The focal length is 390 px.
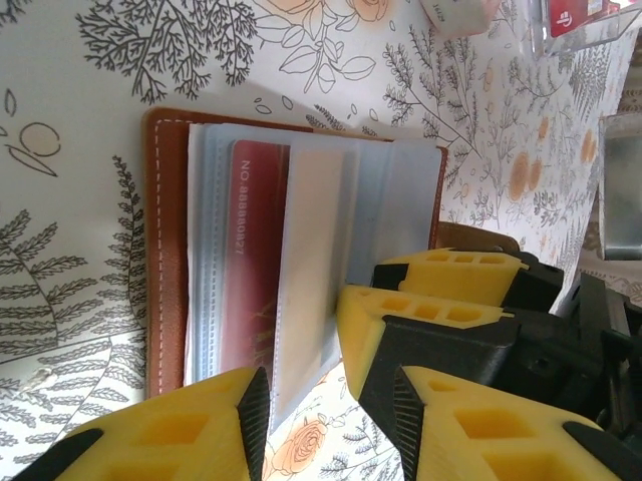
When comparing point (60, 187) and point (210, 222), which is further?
point (210, 222)

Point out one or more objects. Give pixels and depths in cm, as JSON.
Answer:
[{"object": "red card", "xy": [256, 251], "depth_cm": 11.9}, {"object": "brown card holder", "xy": [166, 251], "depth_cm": 10.8}]

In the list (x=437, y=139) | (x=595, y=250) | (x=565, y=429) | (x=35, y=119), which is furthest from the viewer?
(x=595, y=250)

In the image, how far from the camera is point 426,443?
2.66 inches

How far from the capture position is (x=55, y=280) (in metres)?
0.093

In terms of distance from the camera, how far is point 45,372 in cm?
9.6

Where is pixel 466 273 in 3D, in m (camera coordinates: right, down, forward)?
(0.060, 0.014, 0.165)

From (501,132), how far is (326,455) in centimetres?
23.0

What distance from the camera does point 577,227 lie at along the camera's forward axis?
0.526 m

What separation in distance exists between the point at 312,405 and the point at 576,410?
0.110 meters

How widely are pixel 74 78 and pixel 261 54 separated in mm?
53

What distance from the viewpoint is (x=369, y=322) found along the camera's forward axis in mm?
127

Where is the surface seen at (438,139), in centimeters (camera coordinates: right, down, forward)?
(6.1, -5.4, 20.9)

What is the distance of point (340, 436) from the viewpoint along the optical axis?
20.4cm

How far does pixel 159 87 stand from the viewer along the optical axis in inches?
3.96

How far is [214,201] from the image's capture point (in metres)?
0.109

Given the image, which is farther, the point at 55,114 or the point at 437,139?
the point at 437,139

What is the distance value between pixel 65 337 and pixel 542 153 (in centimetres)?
36.9
